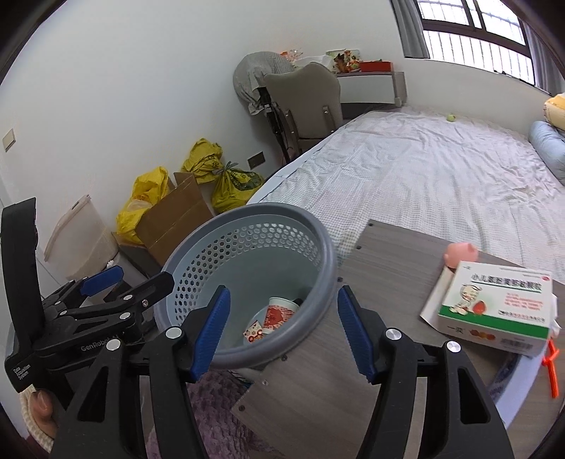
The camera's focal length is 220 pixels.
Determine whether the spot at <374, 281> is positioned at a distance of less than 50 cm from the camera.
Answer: yes
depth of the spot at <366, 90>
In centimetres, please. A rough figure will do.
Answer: Roughly 101 cm.
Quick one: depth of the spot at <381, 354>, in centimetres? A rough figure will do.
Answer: It's roughly 7 cm from the lens.
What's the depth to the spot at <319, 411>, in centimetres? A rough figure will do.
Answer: Depth: 15 cm.
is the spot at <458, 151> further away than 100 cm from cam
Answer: no
